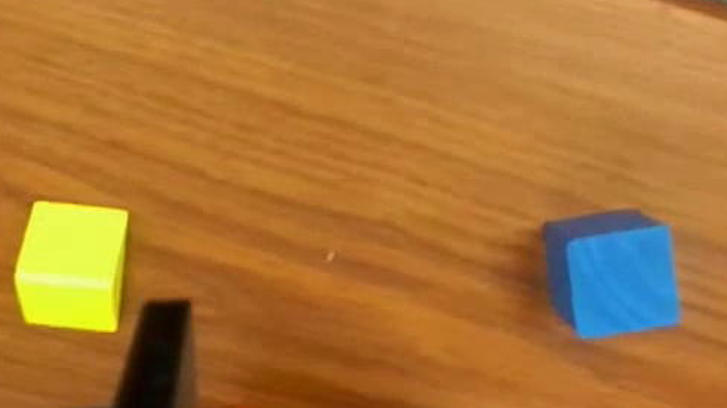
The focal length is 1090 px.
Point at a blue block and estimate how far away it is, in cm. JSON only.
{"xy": [609, 249], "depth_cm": 30.7}
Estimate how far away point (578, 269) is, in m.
0.309
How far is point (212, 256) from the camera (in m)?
0.341
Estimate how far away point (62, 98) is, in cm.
33.5
